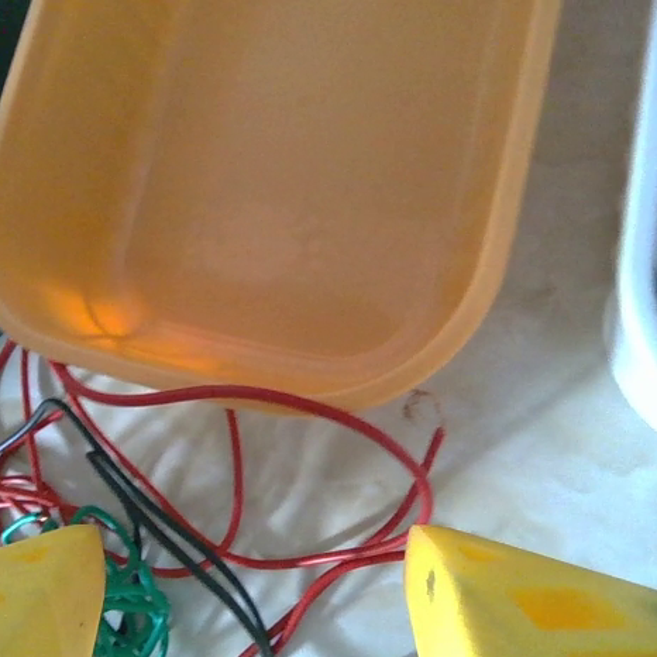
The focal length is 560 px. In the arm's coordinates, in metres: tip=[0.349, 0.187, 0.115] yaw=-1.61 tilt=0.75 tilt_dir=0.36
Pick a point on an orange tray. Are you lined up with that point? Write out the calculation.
Orange tray: at (251, 183)
Spot straight below the gripper: (355, 512)
Gap right in the image ≈ -0.035 m
Gap up in the image ≈ 0.126 m
Image right, in the arm's axes = (cos(yaw), sin(yaw)) = (cos(-1.61), sin(-1.61)) = (-0.039, -0.999)
Image up, in the arm's axes = (-sin(yaw), cos(yaw)) = (0.999, -0.039)
Move = gap right * image right + gap up * image up = -0.035 * (-0.039, -0.999) + 0.126 * (0.999, -0.039) = (0.127, 0.030) m
New position = tip + move = (0.349, 0.187) + (0.127, 0.030) = (0.476, 0.217) m
Distance to move = sqrt(0.127^2 + 0.030^2) = 0.130 m
Lined up (within 0.02 m)? 0.130 >= 0.02, so no
